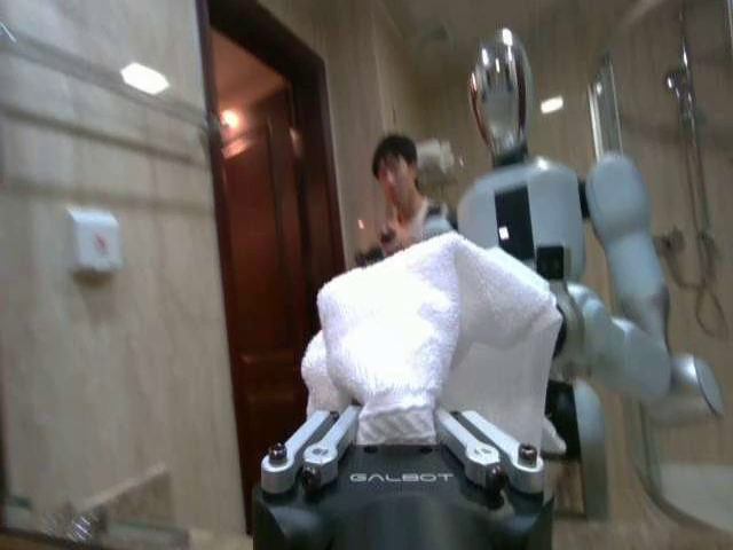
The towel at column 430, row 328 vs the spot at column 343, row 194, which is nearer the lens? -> The towel at column 430, row 328
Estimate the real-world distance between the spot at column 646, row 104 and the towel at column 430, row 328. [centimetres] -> 272.2 centimeters
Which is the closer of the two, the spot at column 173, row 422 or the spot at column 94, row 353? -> The spot at column 94, row 353
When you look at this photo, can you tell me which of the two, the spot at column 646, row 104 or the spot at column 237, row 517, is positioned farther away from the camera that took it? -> The spot at column 646, row 104
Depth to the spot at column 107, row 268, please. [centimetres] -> 82.9 centimeters
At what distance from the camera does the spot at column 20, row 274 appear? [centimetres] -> 72.1 centimeters
